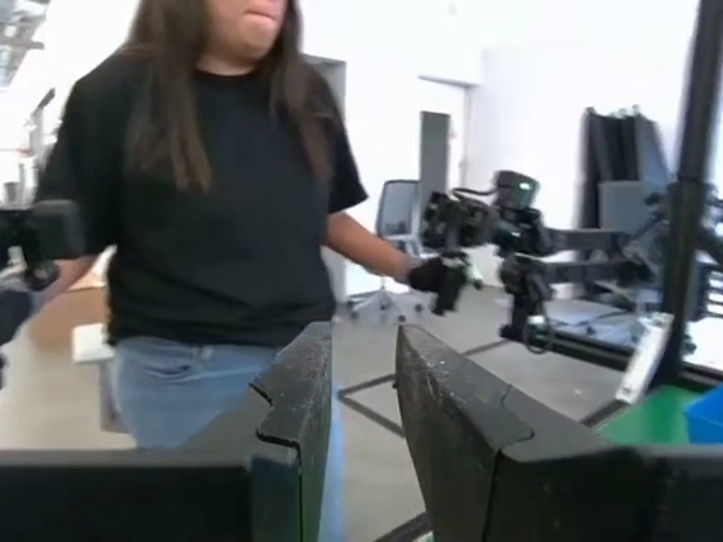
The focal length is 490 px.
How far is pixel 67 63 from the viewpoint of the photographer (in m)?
4.01

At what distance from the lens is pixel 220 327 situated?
0.72 meters

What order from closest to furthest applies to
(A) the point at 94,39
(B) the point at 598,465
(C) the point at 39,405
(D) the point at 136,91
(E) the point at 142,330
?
(B) the point at 598,465 → (D) the point at 136,91 → (E) the point at 142,330 → (C) the point at 39,405 → (A) the point at 94,39

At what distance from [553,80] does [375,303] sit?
8.542 ft

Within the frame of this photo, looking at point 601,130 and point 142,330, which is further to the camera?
point 601,130

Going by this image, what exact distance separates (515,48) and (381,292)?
8.597ft

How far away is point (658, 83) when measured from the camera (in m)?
4.18

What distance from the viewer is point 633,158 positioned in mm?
4046

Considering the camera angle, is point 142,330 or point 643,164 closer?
point 142,330

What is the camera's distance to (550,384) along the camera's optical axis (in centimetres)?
277.4

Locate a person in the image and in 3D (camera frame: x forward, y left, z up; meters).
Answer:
[204, 197], at (0.665, 0.219, 0.101)

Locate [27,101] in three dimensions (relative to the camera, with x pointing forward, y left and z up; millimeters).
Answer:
(4125, 2963, 1504)

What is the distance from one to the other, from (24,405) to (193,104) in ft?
8.90

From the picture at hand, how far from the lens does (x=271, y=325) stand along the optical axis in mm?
754

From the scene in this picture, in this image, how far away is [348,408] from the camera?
257.1 cm

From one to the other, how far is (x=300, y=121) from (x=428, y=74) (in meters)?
4.42

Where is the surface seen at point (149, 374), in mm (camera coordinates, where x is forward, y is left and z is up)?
(715, 319, -156)

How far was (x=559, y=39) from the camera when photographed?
4.49 m
